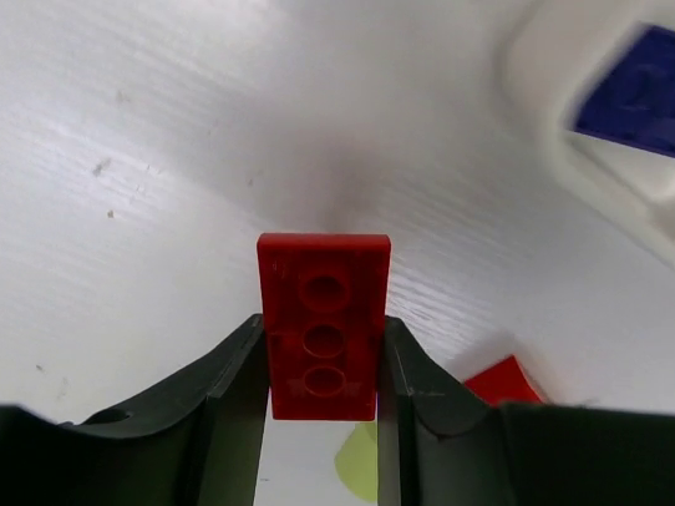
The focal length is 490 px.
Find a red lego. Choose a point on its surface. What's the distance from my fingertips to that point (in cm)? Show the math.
Where the fingertips would meet: pixel (315, 328), depth ≈ 14.9 cm
Red lego: pixel (323, 281), depth ≈ 12.7 cm
Ahead = object depth - fingertip depth = 12.7 - 14.9 = -2.2 cm
Right of the fingertips ≈ 0.3 cm
Down from the fingertips ≈ -1.5 cm
Straight-line distance = √(ahead² + right² + down²) = √((-2.2)² + 0.3² + (-1.5)²) = 2.7 cm
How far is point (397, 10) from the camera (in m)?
0.144
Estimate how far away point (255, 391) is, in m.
0.127
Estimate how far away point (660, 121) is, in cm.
14.6
